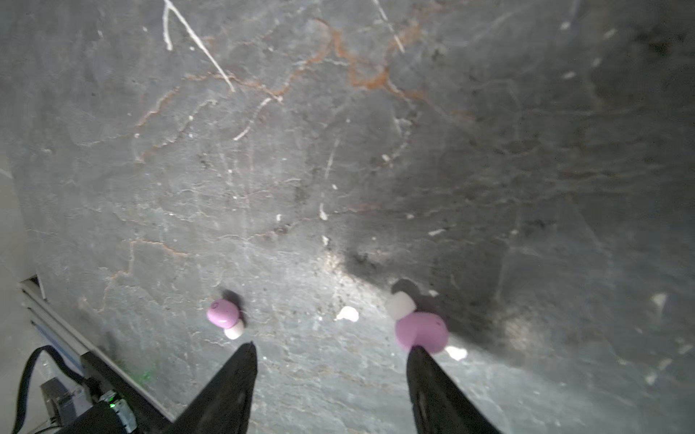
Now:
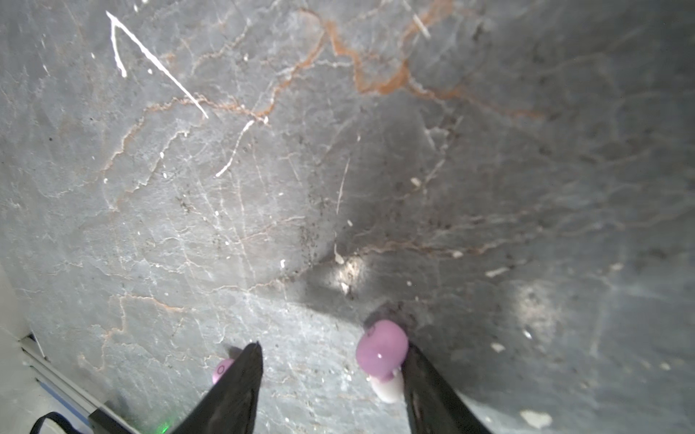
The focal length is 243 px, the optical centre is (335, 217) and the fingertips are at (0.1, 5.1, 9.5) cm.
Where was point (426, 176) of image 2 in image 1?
[393, 154]
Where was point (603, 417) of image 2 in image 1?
[501, 350]
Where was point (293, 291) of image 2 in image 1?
[284, 241]
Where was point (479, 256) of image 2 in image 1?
[425, 218]
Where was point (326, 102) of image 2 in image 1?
[327, 91]
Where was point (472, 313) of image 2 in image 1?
[417, 264]
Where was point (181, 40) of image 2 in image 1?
[221, 28]
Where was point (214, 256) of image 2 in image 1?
[223, 208]
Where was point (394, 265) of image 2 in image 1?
[364, 223]
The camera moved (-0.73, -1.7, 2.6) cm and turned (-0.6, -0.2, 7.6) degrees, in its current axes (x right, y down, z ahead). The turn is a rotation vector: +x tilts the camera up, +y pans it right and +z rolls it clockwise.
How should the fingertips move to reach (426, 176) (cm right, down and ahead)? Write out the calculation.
Same point in image 1: (393, 154)
Lens distortion: small
Without the rotation = (393, 154) rotated by (0.6, 0.2, -7.6) degrees = (385, 144)
Parallax in x = 385 - 426 = -41 px
Pixels from centre = 385 - 335 = 50 px
Depth = (focal length × move right - pixels from centre × move ahead) / parallax = (243 × (-0.73) - 50 × 2.6) / (-41) = (-177.39 - 130) / (-41) = -307.39 / (-41) = 7.5 cm
Right of the camera = (x - centre x) × depth / focal length = (426 - 335) × 7.5 / 243 = 2.8 cm
Down from the camera = (y - centre y) × depth / focal length = (176 - 217) × 7.5 / 243 = -1.3 cm
From the fingertips = (right, down, depth) - fingertips = (2.8, -1.3, 7.5) - (0.1, 5.1, 9.5) = (2.7, -6.4, -2.0) cm
Is that point where the fingertips would close? no
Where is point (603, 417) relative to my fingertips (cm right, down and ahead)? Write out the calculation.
Same point in image 1: (501, 350)
Lens distortion: small
Without the rotation = (501, 350) rotated by (0.6, 0.2, -7.6) degrees = (517, 324)
Parallax in y = 324 - 417 = -93 px
Pixels from centre = 324 - 217 = 107 px
Depth = (focal length × move down - pixels from centre × move ahead) / parallax = (243 × (-1.7) - 107 × 2.6) / (-93) = (-413.1 - 278.2) / (-93) = -691.3 / (-93) = 7.4 cm
Right of the camera ≈ 8.2 cm
Down from the camera ≈ 5.7 cm
From the fingertips = (right, down, depth) - fingertips = (8.2, 5.7, 7.4) - (0.1, 5.1, 9.5) = (8.1, 0.6, -2.1) cm
Is that point where the fingertips would close? no
